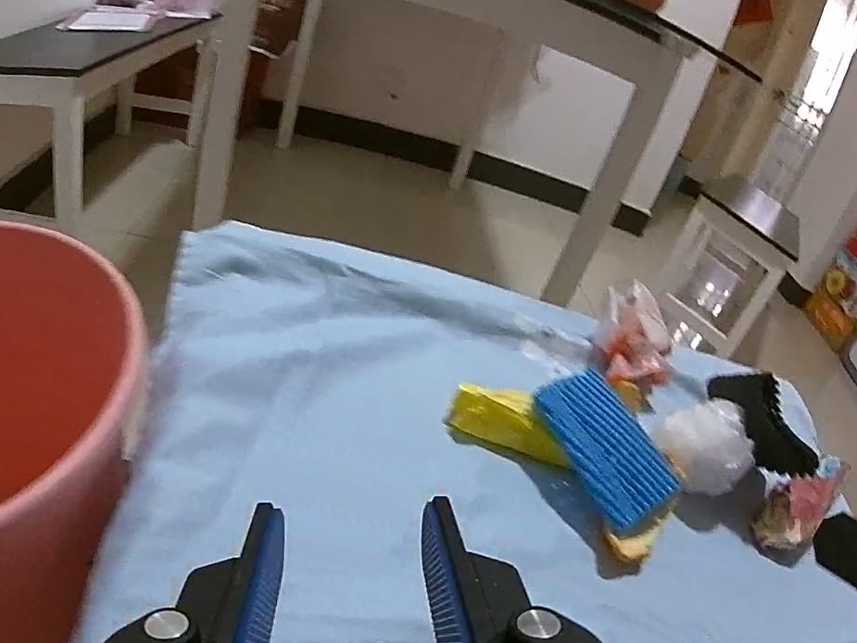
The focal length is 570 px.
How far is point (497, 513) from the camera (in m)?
0.264
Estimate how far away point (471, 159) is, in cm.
179.4
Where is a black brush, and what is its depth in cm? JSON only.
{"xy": [762, 419], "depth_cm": 27.1}
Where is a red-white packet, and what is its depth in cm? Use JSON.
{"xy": [633, 331], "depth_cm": 35.0}
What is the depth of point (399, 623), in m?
0.209
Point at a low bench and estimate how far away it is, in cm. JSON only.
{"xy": [72, 57], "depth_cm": 78.8}
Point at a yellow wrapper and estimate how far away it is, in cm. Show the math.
Position in the image: (498, 414)
Edges: (504, 451), (523, 392)
Apparent span = √((523 − 504)² + (451 − 392)²) = 62 px
Actual span ≈ 3.3 cm
Depth = focal length × actual span ÷ apparent span = 570 × 3.3 ÷ 62 = 30.3 cm
